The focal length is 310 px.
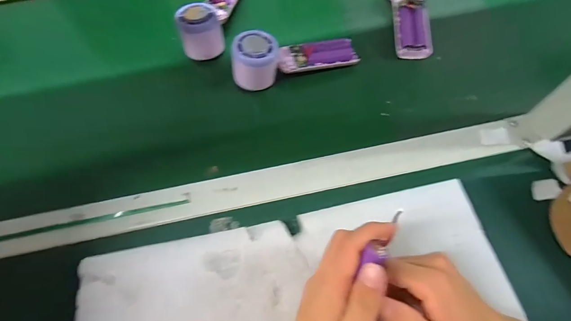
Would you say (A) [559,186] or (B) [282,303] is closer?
(B) [282,303]

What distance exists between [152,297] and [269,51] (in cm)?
30.1

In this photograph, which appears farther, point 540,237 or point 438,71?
point 438,71

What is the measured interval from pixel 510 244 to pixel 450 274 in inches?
4.90

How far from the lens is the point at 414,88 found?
45.6 centimetres

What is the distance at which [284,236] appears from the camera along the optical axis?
31.7 cm

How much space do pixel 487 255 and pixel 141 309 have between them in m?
0.335

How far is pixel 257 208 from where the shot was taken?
13.70 inches

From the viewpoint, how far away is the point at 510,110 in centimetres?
38.7

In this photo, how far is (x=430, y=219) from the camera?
0.321 m

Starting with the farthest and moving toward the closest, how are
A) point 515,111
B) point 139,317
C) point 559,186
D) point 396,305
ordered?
point 515,111, point 559,186, point 139,317, point 396,305

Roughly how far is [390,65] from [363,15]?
0.283 feet

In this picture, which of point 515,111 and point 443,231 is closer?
point 443,231

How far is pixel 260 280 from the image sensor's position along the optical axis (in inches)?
12.01

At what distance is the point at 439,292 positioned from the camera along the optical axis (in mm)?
225

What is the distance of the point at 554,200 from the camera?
32.4 cm

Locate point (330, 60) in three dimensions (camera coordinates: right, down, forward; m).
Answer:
(0.060, -0.135, 0.414)

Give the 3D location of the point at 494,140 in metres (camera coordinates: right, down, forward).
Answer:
(0.246, -0.023, 0.361)

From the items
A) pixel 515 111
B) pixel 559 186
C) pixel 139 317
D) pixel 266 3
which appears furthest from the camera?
pixel 266 3

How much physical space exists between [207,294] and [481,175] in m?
0.318

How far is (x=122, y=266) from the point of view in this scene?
0.311m

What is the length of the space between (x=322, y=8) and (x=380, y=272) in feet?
1.400

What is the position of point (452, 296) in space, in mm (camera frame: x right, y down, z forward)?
(122, 100, 225)
